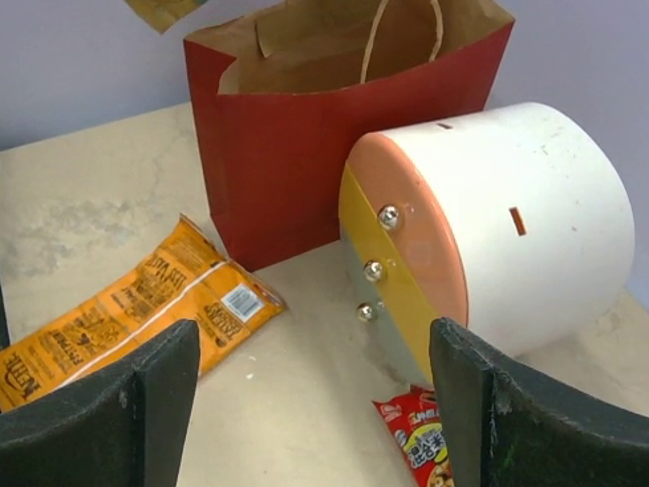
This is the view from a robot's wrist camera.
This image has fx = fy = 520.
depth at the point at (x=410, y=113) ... 0.516 meters
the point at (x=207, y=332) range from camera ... 0.565 meters
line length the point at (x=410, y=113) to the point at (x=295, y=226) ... 0.183 meters
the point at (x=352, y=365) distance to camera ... 0.574 meters
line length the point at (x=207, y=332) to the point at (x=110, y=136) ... 0.396 meters
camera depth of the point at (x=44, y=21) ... 0.699 meters
